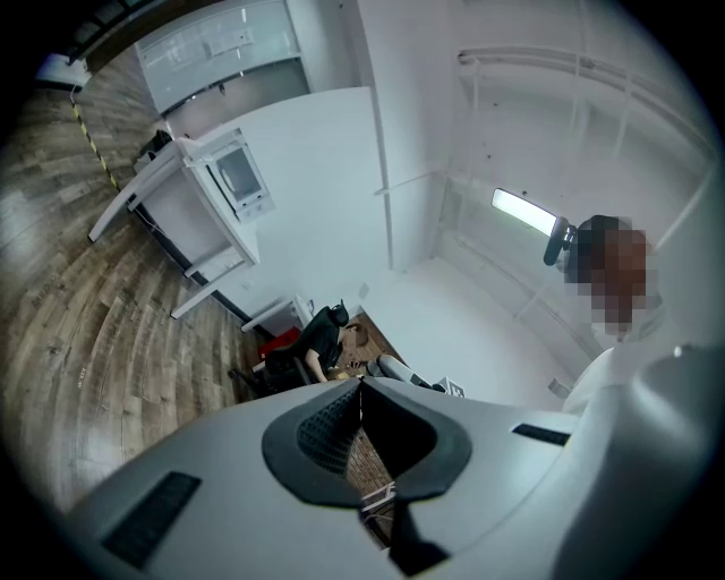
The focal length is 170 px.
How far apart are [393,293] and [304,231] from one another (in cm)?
164.2

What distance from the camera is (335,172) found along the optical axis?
1402mm

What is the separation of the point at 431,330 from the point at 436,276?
983 mm

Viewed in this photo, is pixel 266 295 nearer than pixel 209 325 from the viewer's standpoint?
No

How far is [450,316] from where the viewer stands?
2339mm

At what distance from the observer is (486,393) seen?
1.689 m

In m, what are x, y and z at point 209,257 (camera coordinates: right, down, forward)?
(-1.413, -0.327, 1.260)

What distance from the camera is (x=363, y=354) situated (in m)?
2.264

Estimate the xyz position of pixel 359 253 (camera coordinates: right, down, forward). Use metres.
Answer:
(-0.032, -0.519, 2.194)

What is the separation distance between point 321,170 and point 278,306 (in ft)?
4.846

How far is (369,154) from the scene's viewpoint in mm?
1425

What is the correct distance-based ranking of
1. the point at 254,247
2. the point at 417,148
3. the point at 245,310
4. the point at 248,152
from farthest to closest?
the point at 245,310
the point at 417,148
the point at 254,247
the point at 248,152

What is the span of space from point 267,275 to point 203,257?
68.1 centimetres

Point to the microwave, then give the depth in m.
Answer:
(239,176), 0.791 m

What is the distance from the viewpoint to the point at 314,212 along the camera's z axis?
155.9 cm

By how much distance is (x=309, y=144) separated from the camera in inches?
44.60

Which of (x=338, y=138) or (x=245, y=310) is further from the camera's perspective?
(x=245, y=310)

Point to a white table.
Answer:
(148, 187)

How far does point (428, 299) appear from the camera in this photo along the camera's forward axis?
2.548 metres
